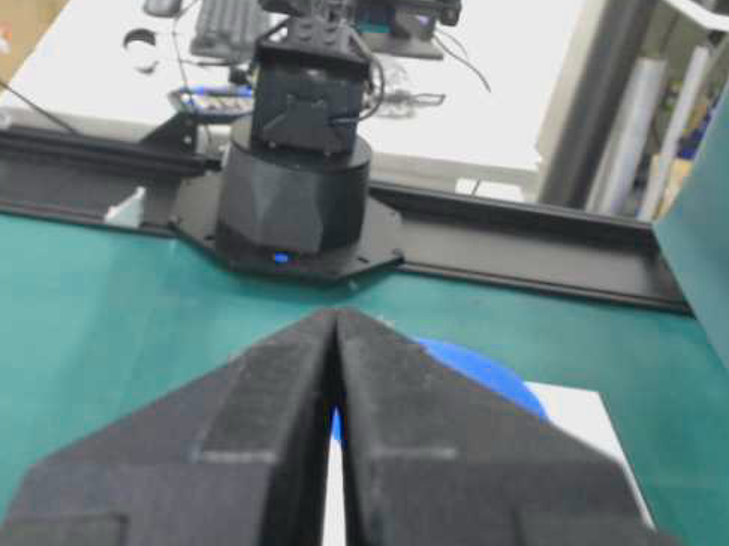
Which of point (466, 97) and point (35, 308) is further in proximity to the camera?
point (466, 97)

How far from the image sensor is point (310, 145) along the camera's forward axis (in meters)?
0.635

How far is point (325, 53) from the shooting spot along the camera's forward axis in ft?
1.932

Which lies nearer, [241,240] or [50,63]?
[241,240]

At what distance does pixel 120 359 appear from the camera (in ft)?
1.860

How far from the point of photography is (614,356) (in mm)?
681

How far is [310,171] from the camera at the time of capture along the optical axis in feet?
2.084

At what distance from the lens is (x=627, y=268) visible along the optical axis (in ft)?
2.643

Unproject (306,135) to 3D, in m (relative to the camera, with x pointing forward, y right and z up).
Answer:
(0.629, -0.038, 0.089)

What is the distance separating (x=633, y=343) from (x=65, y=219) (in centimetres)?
42.1

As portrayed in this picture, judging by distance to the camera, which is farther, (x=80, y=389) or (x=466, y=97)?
(x=466, y=97)

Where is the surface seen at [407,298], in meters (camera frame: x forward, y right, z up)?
(0.719, 0.032, -0.019)

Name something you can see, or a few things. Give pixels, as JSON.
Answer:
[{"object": "large gear", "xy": [484, 371]}]

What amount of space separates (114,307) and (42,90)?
15.93 inches

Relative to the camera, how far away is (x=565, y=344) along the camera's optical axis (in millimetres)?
687

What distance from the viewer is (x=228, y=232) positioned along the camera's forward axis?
0.683 m

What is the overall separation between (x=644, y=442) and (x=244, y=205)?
0.301 meters

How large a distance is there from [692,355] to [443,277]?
0.187m
